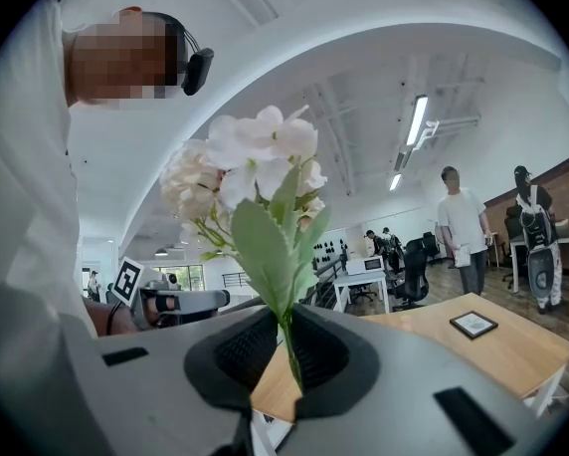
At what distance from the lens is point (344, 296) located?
2987 mm

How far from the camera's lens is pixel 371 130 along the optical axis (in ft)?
8.403

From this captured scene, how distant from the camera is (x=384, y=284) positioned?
5.885ft

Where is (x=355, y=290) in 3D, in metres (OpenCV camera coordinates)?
(1.682, 1.463, 3.189)

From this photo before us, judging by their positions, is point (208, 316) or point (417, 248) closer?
point (208, 316)

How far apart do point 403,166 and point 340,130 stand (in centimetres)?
180.6

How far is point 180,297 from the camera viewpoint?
18.4cm

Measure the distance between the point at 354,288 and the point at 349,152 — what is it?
127.79 inches

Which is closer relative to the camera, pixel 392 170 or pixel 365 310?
pixel 365 310

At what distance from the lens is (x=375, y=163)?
382.7 centimetres

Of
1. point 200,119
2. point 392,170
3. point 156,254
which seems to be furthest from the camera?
point 156,254

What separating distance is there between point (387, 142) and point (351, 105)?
163.3 cm

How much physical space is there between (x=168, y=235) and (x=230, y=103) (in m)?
6.793

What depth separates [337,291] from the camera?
211.0cm

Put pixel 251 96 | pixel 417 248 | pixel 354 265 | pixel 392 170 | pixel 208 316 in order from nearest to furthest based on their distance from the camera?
1. pixel 208 316
2. pixel 251 96
3. pixel 417 248
4. pixel 354 265
5. pixel 392 170

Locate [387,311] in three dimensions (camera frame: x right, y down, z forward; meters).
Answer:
(1.464, 1.171, 1.712)

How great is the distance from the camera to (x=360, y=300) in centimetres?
293.7

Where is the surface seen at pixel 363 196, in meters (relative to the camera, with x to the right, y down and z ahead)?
(3.151, -1.267, 5.540)

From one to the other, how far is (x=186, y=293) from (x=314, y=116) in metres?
2.859

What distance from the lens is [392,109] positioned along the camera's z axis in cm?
195.0

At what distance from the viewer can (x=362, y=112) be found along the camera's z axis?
6.870ft

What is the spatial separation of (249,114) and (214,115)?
220 millimetres

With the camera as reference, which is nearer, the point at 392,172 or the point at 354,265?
the point at 354,265
